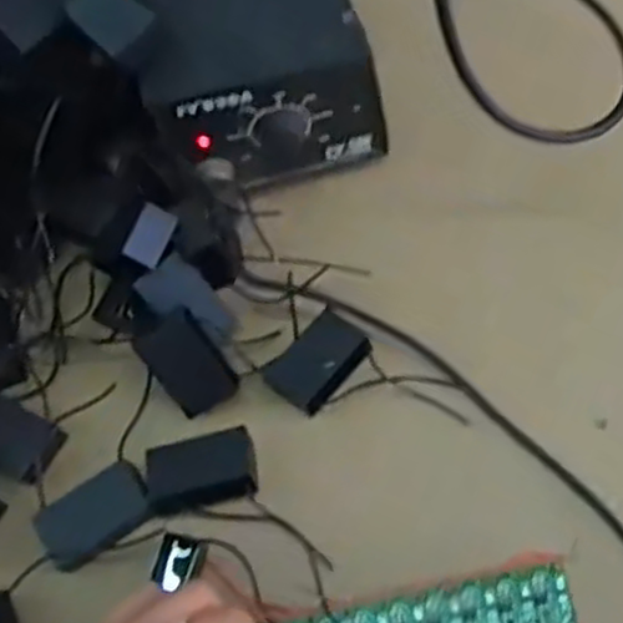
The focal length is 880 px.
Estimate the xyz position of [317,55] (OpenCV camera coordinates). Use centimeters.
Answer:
(0.4, -12.7, 43.5)

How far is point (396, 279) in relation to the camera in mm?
463

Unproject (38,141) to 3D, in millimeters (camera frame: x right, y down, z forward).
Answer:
(-129, -83, 449)

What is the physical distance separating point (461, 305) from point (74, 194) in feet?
0.662

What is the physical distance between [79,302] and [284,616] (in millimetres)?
193

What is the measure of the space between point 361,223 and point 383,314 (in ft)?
0.183

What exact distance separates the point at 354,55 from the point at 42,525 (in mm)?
266

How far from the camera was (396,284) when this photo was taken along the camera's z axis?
461 millimetres

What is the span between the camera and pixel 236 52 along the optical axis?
44.4 centimetres

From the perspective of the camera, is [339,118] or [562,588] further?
[339,118]

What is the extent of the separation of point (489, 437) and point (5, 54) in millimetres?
299

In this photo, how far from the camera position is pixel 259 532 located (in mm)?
431

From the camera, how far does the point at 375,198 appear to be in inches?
19.14

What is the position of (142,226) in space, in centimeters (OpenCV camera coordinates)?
(-7.7, -4.0, 42.8)

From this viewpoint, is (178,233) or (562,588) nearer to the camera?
(562,588)

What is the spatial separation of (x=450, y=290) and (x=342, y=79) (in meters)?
0.122

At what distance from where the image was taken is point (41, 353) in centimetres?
47.4

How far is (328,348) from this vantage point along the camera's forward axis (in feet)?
1.471

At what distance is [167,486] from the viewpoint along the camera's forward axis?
428mm

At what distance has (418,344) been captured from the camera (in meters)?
0.448
